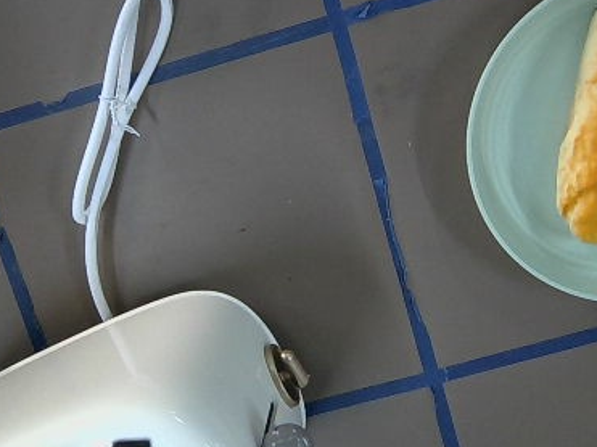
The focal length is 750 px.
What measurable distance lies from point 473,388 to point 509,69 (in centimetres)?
20.9

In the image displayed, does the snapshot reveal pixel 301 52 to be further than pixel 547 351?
No

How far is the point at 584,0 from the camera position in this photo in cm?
42.7

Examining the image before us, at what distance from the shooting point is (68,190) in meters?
0.48

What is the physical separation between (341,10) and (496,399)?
272 millimetres

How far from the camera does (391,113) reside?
46.0cm

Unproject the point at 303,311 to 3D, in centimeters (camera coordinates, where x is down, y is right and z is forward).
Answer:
(5.7, 0.3, 49.2)

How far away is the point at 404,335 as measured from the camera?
0.49 metres

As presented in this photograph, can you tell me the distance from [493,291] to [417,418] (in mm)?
100

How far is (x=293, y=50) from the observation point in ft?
1.49

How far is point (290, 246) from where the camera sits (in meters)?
0.48

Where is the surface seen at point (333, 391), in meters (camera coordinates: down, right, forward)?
(0.111, 0.024, 0.503)

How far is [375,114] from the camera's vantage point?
461mm

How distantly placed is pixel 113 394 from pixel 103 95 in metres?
0.18

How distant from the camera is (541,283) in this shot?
18.86 inches

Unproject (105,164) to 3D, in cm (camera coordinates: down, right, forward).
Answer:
(-3.7, -11.9, 46.6)

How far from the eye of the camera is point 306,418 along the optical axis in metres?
0.51

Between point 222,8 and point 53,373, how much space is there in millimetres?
235

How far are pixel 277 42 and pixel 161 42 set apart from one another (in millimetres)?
71

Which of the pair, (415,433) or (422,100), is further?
(415,433)
